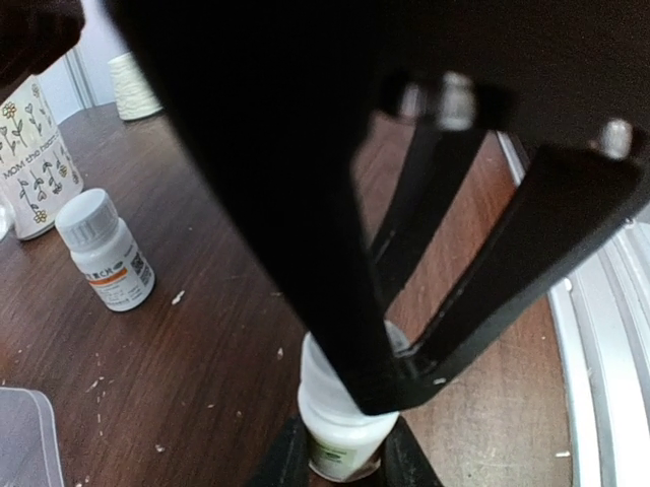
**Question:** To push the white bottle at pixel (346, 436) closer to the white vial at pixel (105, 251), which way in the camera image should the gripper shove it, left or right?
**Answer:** Left.

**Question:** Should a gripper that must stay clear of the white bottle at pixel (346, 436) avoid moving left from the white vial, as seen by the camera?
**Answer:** No.

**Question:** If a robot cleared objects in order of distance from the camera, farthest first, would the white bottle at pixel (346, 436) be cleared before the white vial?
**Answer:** No.

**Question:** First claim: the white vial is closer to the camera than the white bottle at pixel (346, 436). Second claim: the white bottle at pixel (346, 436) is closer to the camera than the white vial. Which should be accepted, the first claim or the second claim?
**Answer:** The second claim.

